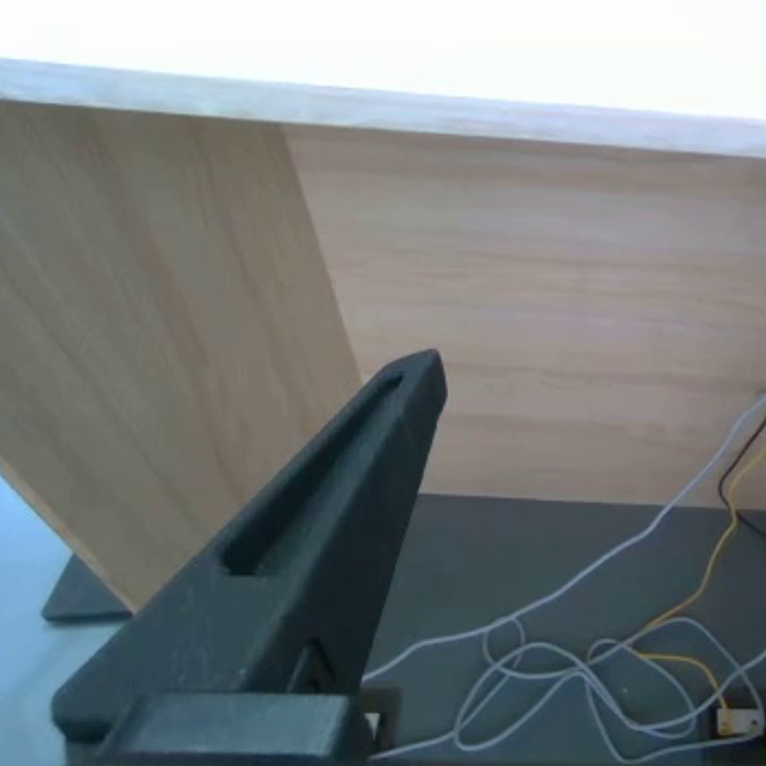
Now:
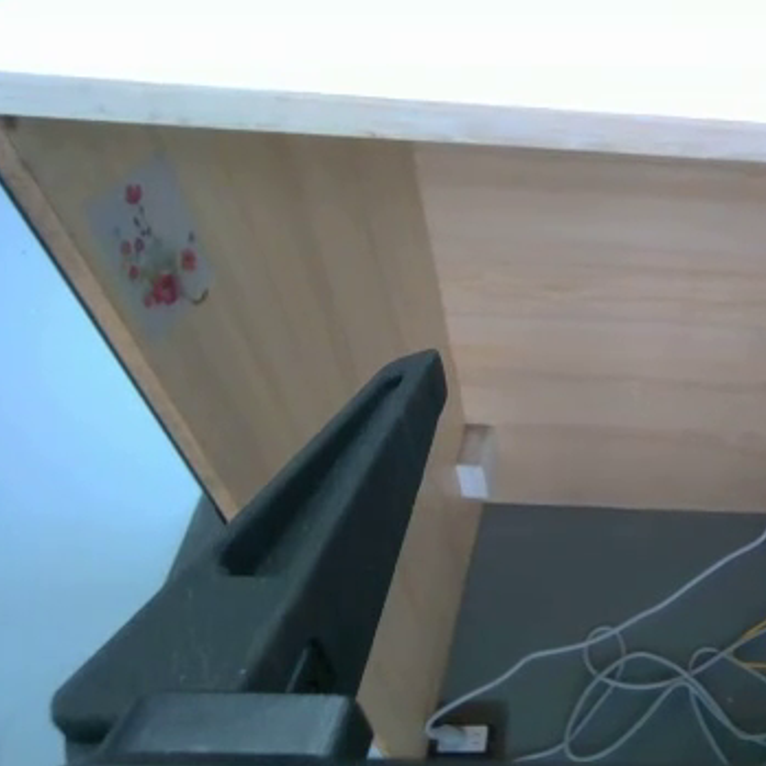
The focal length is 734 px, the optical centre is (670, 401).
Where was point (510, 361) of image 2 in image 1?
[406, 348]
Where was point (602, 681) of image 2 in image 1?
[498, 670]
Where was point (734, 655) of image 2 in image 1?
[633, 646]
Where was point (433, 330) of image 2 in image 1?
[326, 318]
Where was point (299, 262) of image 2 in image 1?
[111, 236]
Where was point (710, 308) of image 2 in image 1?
[597, 298]
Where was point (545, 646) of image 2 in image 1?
[445, 633]
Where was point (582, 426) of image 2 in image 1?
[486, 416]
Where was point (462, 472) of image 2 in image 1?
hidden
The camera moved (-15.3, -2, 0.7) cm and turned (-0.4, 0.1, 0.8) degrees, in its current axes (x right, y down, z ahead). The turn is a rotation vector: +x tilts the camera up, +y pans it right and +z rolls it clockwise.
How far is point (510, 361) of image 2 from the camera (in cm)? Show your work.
Same point in image 1: (406, 348)
Lens distortion: small
With the camera's turn undone = (406, 348) rotated by (0.4, -0.1, -0.8) degrees = (404, 347)
Disparity in x = 404 − 510 = -106 px
Pixels from centre = 404 − 670 = -266 px
Depth = (focal length × move right − pixels from centre × move ahead) / disparity = (734 × (-15.3) − (-266) × 0.7) / (-106) = (-11230.2 − (-186.2)) / (-106) = -11044 / (-106) = 104.2 cm
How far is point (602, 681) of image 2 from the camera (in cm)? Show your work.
Same point in image 1: (498, 670)
Lens distortion: small
With the camera's turn undone = (498, 670) rotated by (0.4, -0.1, -0.8) degrees = (501, 667)
Disparity in x = 501 − 602 = -101 px
Pixels from centre = 501 − 670 = -169 px
Depth = (focal length × move right − pixels from centre × move ahead) / disparity = (734 × (-15.3) − (-169) × 0.7) / (-101) = (-11230.2 − (-118.3)) / (-101) = -11111.9 / (-101) = 110.0 cm
